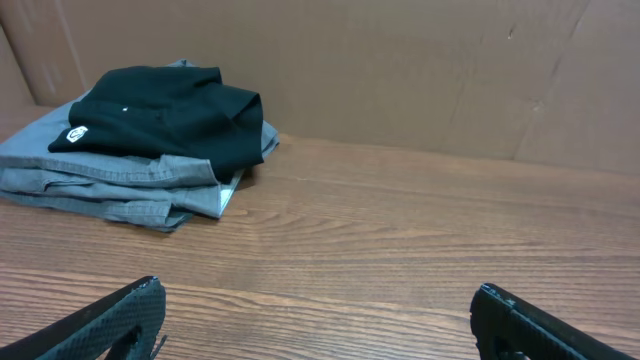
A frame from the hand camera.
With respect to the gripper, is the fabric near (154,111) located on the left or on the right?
left
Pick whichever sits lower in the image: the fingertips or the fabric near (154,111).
the fingertips
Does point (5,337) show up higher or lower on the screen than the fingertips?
lower
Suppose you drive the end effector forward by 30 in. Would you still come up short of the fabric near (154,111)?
no
